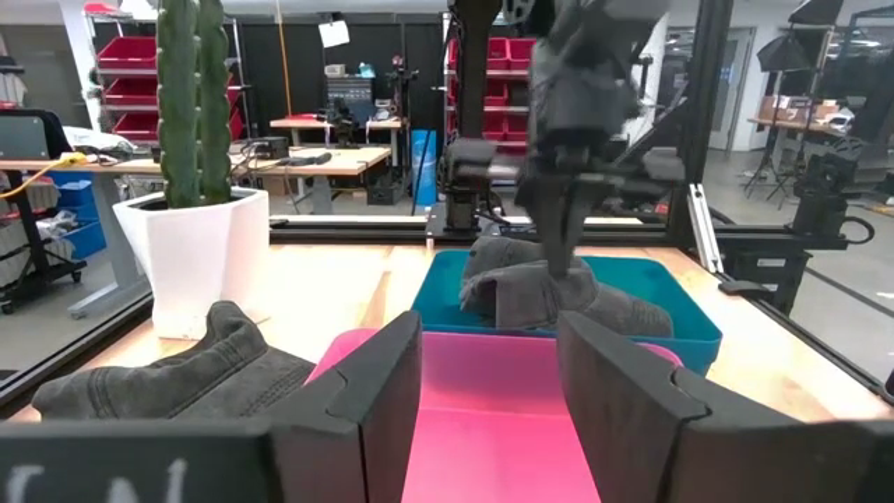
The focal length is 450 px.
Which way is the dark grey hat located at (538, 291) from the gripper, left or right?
Confirmed: right.
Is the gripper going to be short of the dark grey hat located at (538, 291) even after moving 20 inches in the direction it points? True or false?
False.
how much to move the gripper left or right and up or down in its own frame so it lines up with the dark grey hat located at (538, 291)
Move the gripper 2.4 inches to the right and 3.9 inches down.
